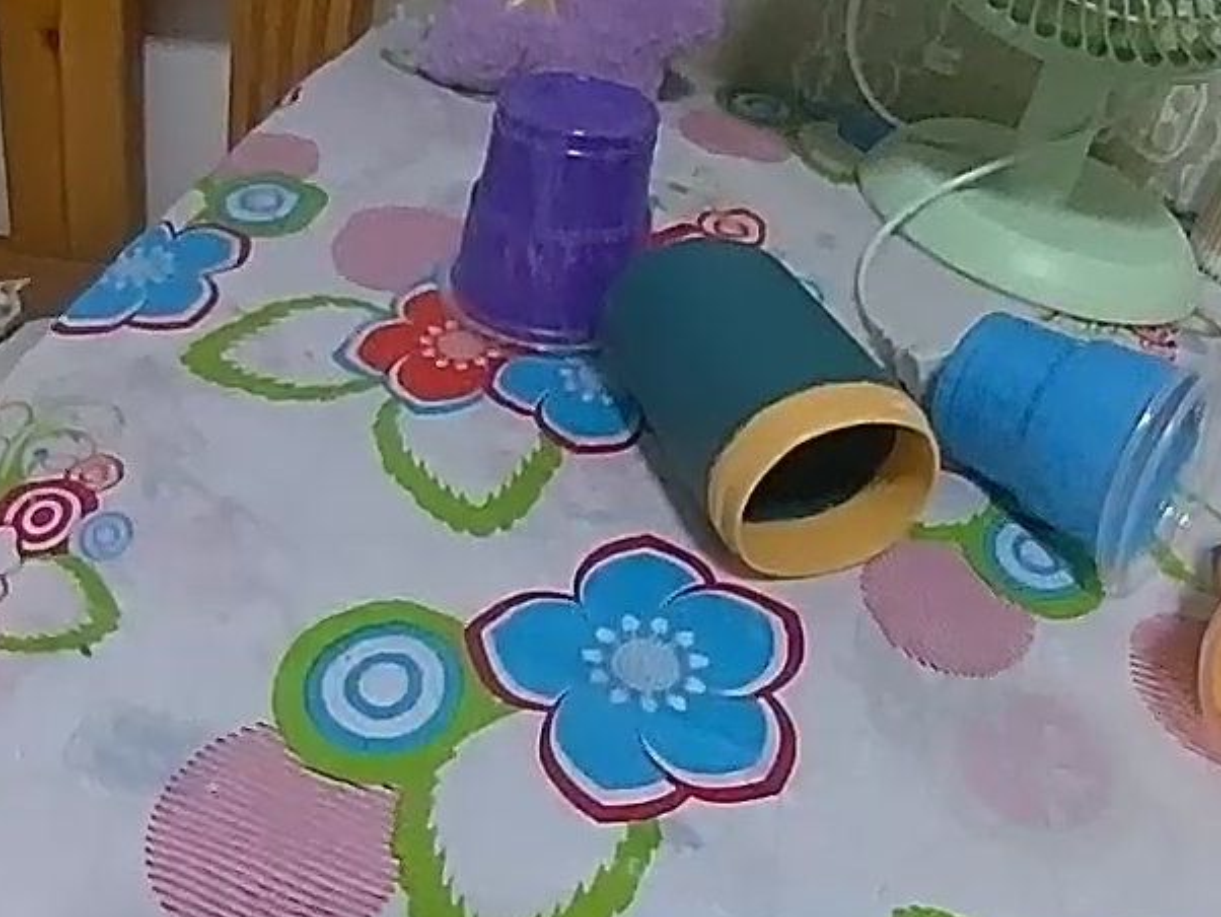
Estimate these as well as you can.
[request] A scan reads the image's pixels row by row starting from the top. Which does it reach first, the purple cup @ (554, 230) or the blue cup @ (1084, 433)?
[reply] The purple cup
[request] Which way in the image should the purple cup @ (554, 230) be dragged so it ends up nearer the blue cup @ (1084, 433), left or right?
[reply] Right
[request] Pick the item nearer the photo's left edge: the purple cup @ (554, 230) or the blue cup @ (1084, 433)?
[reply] The purple cup
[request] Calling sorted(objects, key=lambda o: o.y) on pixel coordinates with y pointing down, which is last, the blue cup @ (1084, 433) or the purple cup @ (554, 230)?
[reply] The blue cup
